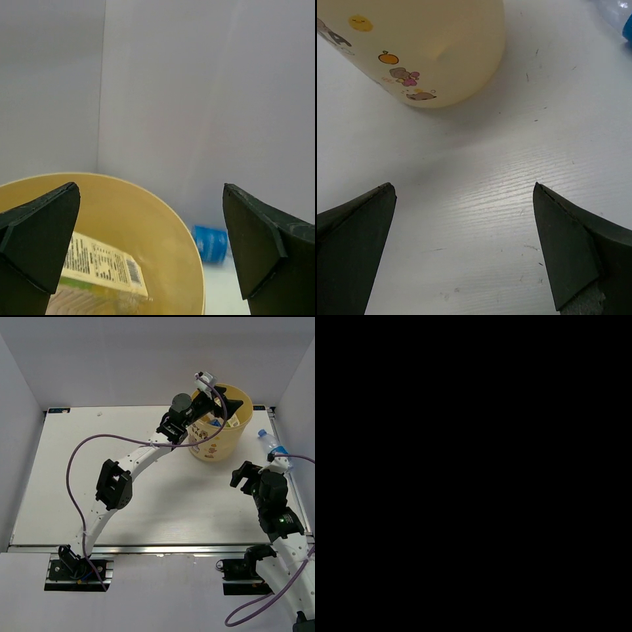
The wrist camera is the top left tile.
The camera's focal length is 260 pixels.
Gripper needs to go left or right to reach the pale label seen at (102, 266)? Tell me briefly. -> Easy: left.
